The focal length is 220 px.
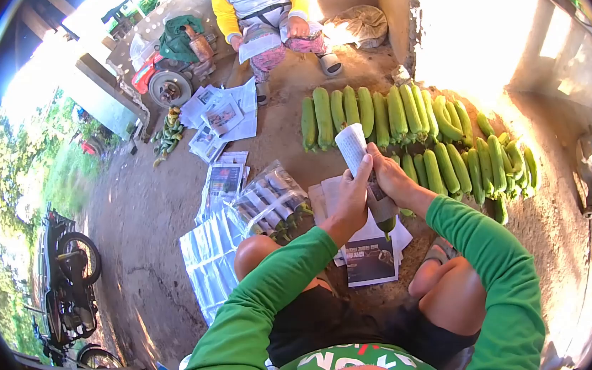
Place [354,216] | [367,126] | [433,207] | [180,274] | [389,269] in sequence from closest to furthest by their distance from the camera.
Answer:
[433,207], [354,216], [389,269], [367,126], [180,274]

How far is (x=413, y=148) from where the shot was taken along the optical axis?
762 mm

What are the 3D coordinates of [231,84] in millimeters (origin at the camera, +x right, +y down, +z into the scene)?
(-413, -634, 1237)

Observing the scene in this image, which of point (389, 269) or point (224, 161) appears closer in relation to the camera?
point (389, 269)

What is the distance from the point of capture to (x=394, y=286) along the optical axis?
2.265 feet

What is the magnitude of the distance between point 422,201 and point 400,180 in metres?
0.056

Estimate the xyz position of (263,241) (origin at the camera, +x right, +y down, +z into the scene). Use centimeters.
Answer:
(-6.8, 11.9, 44.7)

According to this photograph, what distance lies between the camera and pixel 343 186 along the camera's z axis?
42.2 cm

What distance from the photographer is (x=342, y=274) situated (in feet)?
2.516

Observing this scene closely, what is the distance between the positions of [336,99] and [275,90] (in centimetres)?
43.3

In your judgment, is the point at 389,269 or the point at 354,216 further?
the point at 389,269

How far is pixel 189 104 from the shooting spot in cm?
131.5

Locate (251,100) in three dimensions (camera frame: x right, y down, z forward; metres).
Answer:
(-0.246, -0.462, 1.126)

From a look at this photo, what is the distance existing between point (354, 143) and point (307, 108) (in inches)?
22.27

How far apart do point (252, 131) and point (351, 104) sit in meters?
0.510

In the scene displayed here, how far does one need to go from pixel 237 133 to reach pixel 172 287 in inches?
37.13

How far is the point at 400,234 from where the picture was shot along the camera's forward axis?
2.378 ft

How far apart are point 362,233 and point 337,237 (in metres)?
0.460

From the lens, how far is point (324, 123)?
2.802 ft

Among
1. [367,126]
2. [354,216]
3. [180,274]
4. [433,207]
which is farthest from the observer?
[180,274]

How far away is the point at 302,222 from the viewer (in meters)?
0.843

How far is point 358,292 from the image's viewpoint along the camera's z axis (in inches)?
28.79

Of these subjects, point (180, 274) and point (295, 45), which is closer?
point (295, 45)
